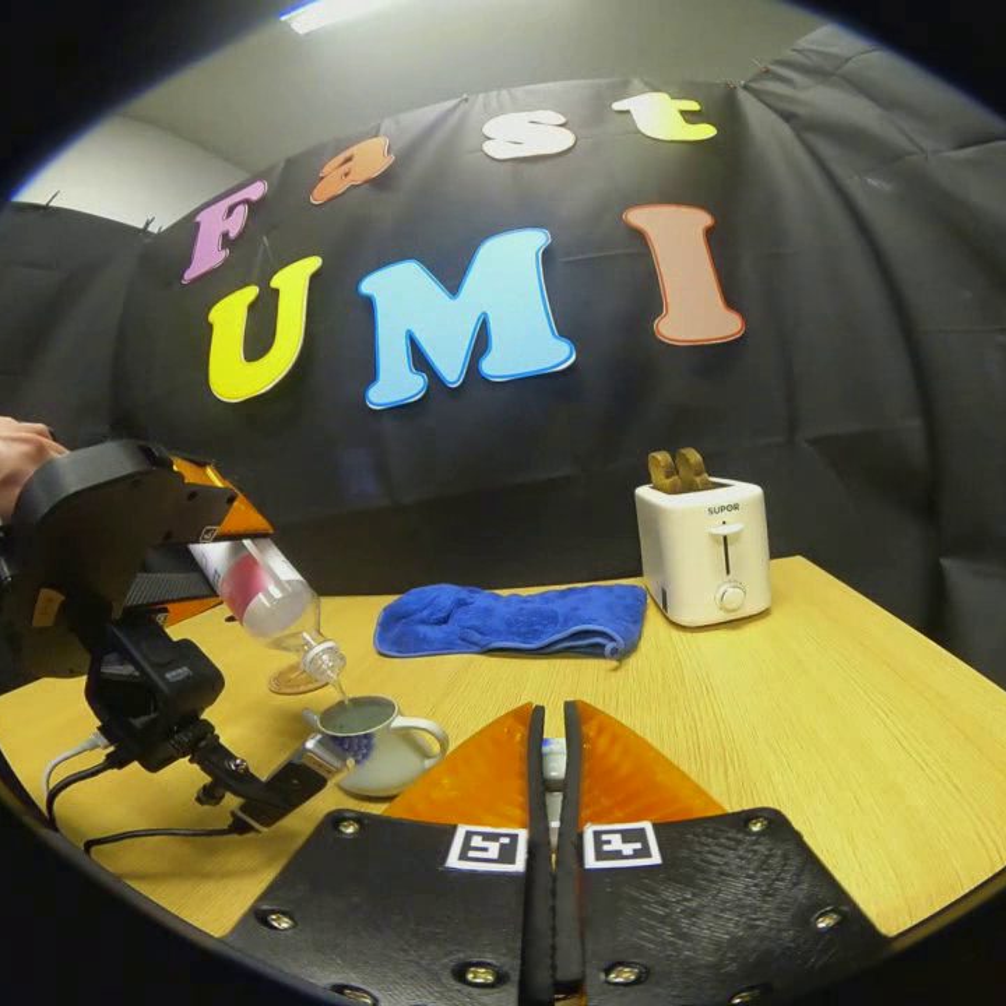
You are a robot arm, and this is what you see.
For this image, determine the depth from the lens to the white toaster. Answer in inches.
From the lens, the white toaster is about 16.7 inches away.
